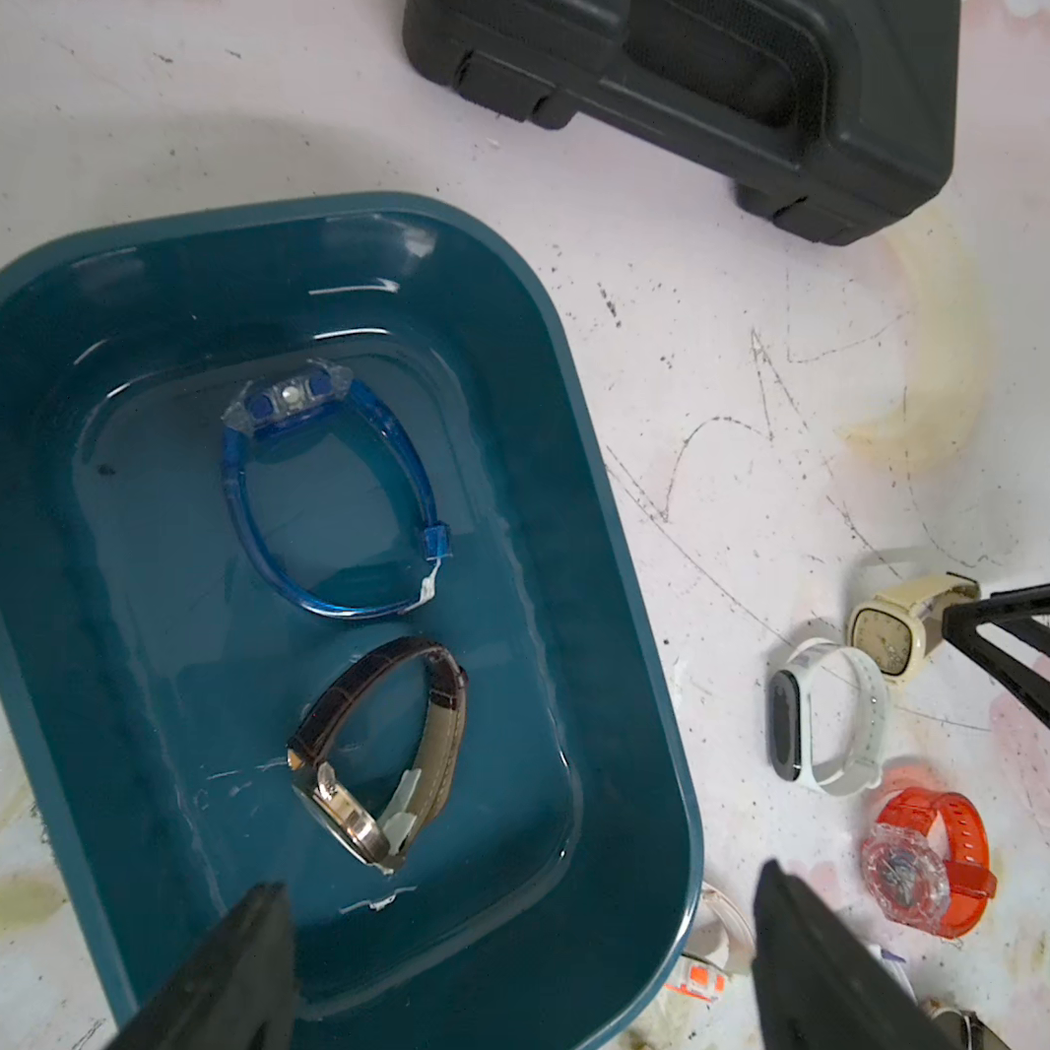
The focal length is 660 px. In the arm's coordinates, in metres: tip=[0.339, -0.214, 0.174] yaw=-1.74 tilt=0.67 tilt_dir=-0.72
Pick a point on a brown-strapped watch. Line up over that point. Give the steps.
Brown-strapped watch: at (346, 814)
Where the gripper would land: (361, 734)
Gap right in the image ≈ -0.008 m
Gap up in the image ≈ -0.018 m
Image right, in the arm's axes = (cos(yaw), sin(yaw)) = (cos(-1.74), sin(-1.74)) = (-0.168, -0.986)
Image up, in the arm's axes = (-sin(yaw), cos(yaw)) = (0.986, -0.168)
Move = gap right × image right + gap up × image up = -0.008 × (-0.168, -0.986) + (-0.018) × (0.986, -0.168) = (-0.016, 0.011) m
New position = tip + move = (0.339, -0.214) + (-0.016, 0.011) = (0.323, -0.203) m
Length of the move = √((-0.016)² + 0.011²) = 0.019 m
Lined up to begin with (within 0.02 m)? 0.019 < 0.02, so yes
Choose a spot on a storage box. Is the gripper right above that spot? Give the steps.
Storage box: at (24, 541)
Where the gripper would land: (361, 734)
Gap right in the image ≈ -0.092 m
Gap up in the image ≈ 0.058 m
Image right, in the arm's axes = (cos(yaw), sin(yaw)) = (cos(-1.74), sin(-1.74)) = (-0.168, -0.986)
Image up, in the arm's axes = (-sin(yaw), cos(yaw)) = (0.986, -0.168)
Move = gap right × image right + gap up × image up = -0.092 × (-0.168, -0.986) + 0.058 × (0.986, -0.168) = (0.073, 0.081) m
New position = tip + move = (0.339, -0.214) + (0.073, 0.081) = (0.412, -0.133) m
Length of the move = √(0.073² + 0.081²) = 0.109 m
Lined up (within 0.02 m)? 0.109 ≥ 0.02, so no
